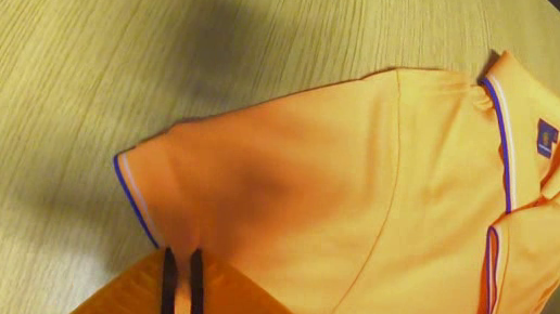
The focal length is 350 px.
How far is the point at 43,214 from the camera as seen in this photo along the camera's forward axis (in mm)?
139

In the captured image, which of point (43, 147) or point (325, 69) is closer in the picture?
point (43, 147)

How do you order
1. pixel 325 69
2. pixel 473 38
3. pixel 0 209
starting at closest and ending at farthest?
pixel 0 209, pixel 325 69, pixel 473 38

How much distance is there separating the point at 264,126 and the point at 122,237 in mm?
94

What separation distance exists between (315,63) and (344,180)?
0.240ft

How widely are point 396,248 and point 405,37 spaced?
14.7 centimetres

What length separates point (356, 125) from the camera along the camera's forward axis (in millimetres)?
190

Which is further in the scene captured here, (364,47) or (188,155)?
(364,47)

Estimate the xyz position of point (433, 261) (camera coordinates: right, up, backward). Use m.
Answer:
(0.100, -0.075, -0.195)

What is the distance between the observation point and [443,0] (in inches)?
8.96

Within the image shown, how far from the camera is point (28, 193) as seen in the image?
138mm

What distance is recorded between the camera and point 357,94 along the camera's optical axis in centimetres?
19.2

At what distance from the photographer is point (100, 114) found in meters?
0.15

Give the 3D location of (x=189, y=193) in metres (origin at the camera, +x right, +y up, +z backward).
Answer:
(-0.042, -0.020, -0.160)

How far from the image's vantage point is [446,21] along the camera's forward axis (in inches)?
8.81

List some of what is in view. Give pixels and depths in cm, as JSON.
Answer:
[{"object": "orange shirt", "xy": [356, 203], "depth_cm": 18.5}]

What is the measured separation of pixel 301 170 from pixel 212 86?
0.219ft

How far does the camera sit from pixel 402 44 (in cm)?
20.6
